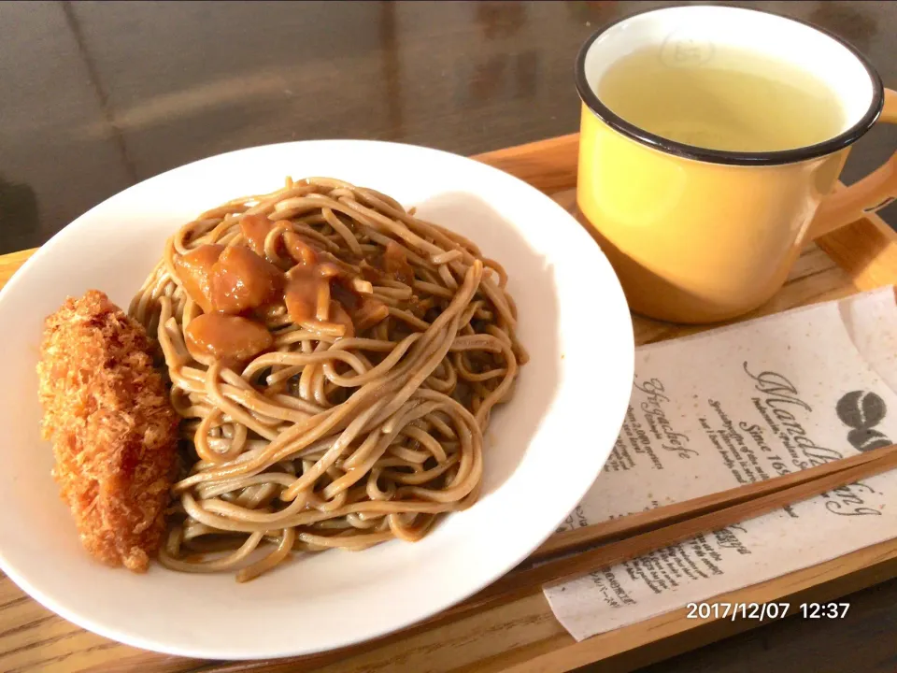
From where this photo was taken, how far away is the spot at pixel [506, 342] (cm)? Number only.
33.6

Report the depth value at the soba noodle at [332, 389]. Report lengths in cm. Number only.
30.4

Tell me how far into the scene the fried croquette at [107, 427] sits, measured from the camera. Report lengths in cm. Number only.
28.3

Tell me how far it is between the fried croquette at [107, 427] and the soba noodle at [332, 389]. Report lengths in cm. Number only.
6.6

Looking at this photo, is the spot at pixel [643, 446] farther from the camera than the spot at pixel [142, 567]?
yes

